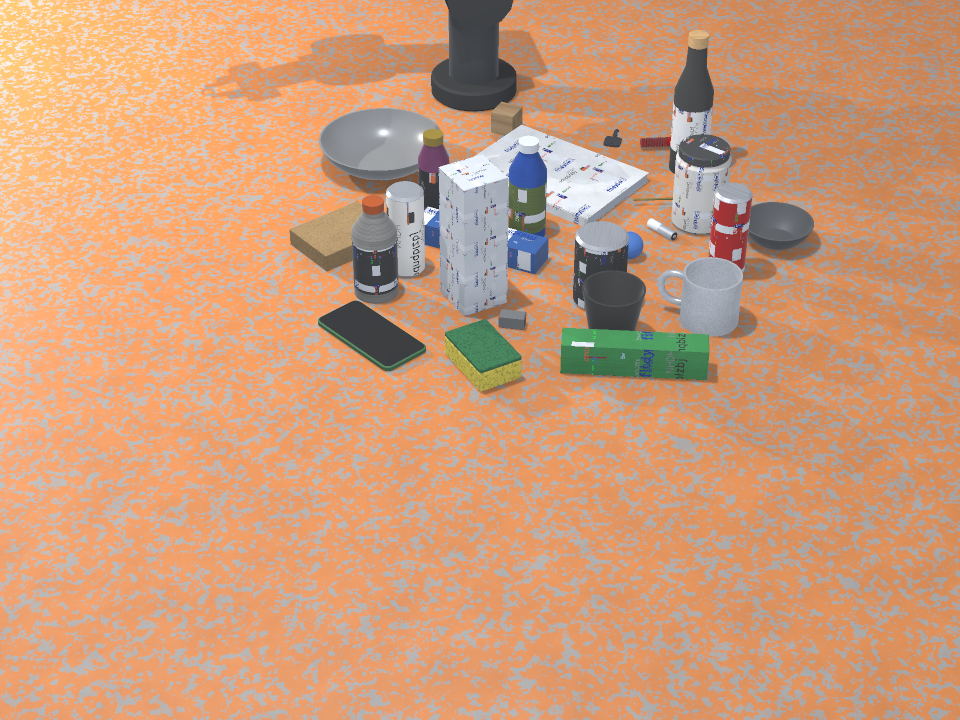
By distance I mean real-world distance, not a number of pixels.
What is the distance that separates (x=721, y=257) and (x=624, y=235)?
0.559 feet

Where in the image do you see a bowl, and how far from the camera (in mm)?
(779,225), 2686 mm

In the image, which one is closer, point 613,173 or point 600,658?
point 600,658

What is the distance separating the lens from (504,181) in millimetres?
2414

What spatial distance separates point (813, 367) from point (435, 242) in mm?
589

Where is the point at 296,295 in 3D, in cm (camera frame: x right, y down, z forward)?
(-26.0, -9.1, 255.2)

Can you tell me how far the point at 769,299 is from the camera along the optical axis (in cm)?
254.6

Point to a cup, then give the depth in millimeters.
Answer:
(613, 300), 2480 millimeters

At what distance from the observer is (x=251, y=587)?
2.083 meters

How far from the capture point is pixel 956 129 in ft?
9.611

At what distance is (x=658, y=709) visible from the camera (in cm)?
193.5

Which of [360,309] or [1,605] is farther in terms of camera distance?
[360,309]

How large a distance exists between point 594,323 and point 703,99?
49.1 centimetres

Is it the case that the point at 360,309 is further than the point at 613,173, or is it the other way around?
the point at 613,173

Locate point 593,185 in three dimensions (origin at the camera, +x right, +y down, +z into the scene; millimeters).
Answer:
(174, -267, 2759)

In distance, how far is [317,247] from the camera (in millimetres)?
2601

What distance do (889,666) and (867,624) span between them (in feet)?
0.215

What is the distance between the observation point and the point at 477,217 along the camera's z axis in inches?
95.45

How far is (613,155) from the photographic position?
2862 millimetres
